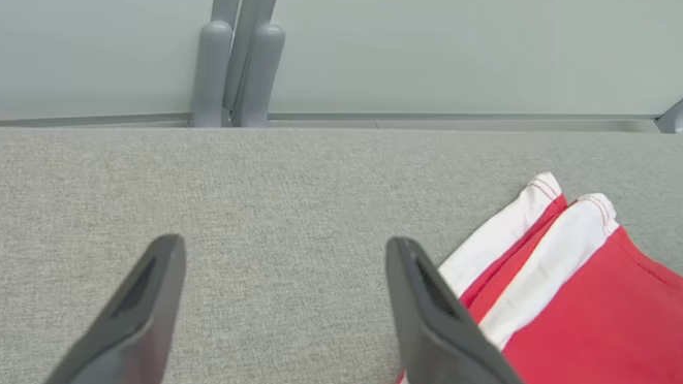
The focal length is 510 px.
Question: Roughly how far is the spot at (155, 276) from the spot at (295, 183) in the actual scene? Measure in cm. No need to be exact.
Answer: 26 cm

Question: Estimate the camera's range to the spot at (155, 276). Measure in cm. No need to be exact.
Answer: 9 cm

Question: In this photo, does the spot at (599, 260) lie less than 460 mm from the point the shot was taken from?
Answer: Yes

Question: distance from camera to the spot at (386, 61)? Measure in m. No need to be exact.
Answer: 0.76 m

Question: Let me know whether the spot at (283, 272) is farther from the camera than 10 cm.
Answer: Yes

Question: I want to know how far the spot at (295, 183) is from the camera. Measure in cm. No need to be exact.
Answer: 34 cm

